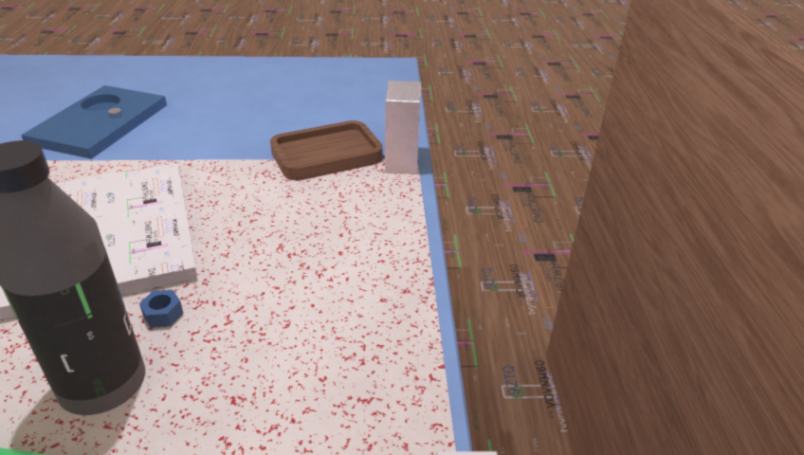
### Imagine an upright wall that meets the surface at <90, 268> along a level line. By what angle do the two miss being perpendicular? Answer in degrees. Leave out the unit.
90

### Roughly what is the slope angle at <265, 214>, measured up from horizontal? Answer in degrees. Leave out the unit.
0

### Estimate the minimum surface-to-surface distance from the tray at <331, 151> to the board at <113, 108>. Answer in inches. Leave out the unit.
6.6

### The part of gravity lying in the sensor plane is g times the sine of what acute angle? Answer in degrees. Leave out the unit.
53

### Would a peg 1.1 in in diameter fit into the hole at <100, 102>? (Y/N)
Y.

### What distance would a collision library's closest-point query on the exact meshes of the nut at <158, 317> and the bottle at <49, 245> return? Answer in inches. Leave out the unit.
0.9

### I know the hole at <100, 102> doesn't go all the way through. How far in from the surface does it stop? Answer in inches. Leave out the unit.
0.4

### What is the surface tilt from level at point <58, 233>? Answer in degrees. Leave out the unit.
67

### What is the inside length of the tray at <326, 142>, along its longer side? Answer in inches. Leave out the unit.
3.7

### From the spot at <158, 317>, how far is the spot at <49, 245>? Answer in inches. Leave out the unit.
5.5

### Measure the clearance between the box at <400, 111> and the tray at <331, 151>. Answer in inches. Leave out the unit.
0.2

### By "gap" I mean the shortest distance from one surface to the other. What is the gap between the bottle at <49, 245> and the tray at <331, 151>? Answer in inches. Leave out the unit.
9.4

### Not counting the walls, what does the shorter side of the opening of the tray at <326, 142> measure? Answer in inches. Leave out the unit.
2.4

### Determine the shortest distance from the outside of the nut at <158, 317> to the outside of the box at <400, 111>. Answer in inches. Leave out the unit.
9.8

